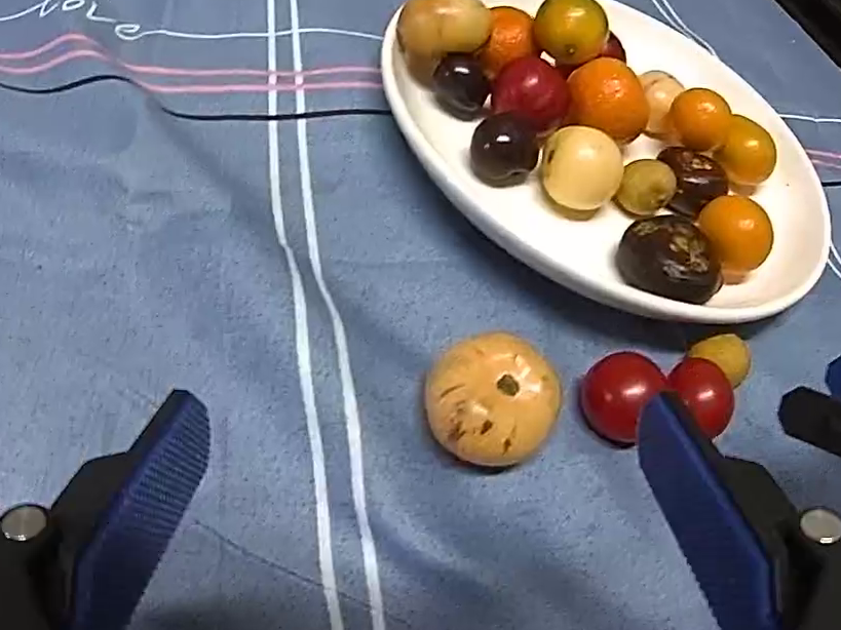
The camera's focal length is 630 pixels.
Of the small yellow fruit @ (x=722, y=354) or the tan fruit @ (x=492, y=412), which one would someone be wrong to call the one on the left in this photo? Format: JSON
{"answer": "the small yellow fruit"}
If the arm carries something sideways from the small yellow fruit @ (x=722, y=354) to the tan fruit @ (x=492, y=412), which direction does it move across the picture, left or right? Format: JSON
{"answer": "left"}
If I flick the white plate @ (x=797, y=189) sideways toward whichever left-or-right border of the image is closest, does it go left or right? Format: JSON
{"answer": "right"}
